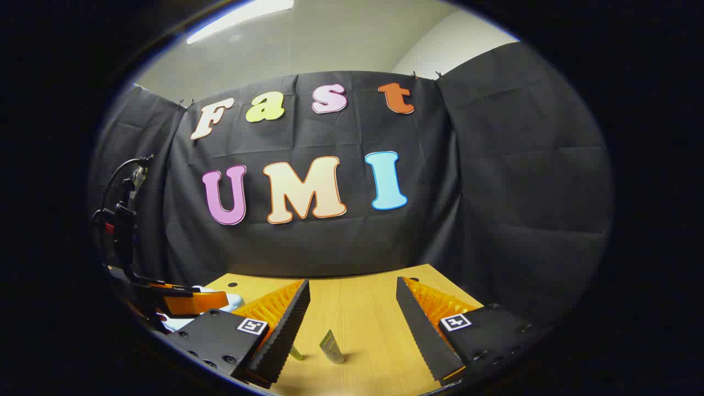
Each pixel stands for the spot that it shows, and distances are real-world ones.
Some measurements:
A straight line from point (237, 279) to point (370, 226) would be 798 mm long.
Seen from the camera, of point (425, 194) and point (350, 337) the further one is point (425, 194).
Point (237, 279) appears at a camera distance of 727 mm.
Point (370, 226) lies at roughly 819 mm from the camera.
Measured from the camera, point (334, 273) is 809 mm away.
